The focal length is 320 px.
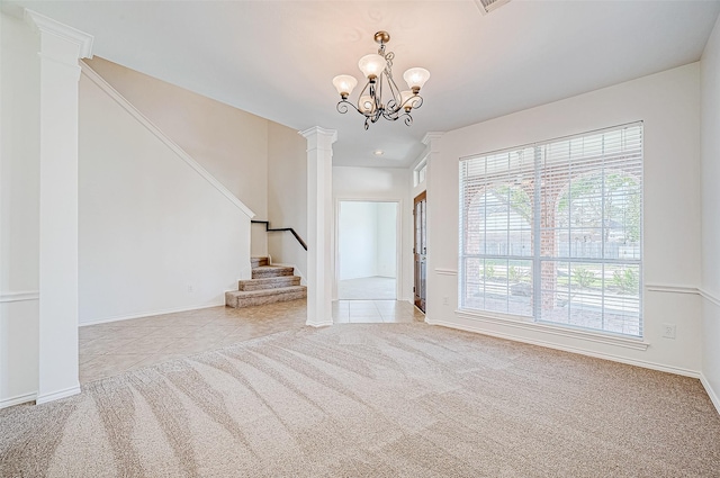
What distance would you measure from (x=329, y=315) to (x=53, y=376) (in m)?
2.80

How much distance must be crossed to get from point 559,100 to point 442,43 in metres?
1.84

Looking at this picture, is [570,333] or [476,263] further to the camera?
[476,263]

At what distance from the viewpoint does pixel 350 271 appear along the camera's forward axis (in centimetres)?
973

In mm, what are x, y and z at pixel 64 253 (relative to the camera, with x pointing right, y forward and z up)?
(-2125, 2277, -105)

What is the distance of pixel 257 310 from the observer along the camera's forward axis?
5.23 m

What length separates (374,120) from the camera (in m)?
2.55

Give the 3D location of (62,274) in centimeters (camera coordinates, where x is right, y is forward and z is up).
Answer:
(-213, 227, -26)

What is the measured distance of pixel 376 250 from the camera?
10.7 m

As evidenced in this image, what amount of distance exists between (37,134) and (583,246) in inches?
190

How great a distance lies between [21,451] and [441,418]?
241cm

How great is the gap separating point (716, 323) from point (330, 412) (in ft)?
9.47

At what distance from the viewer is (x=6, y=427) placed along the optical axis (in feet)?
6.35

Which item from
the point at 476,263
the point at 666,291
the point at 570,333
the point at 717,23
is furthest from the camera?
the point at 476,263

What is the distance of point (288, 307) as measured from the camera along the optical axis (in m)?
5.47

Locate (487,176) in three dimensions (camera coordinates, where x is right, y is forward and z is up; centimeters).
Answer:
(163, 405, 81)

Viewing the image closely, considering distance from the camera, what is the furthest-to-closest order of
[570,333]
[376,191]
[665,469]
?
[376,191]
[570,333]
[665,469]

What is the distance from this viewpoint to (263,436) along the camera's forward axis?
1874 millimetres

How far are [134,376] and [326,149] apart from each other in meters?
3.30

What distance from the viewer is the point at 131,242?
470cm

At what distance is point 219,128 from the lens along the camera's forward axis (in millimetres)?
7148

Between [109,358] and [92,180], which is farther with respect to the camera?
[92,180]

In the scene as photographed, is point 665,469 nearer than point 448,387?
Yes
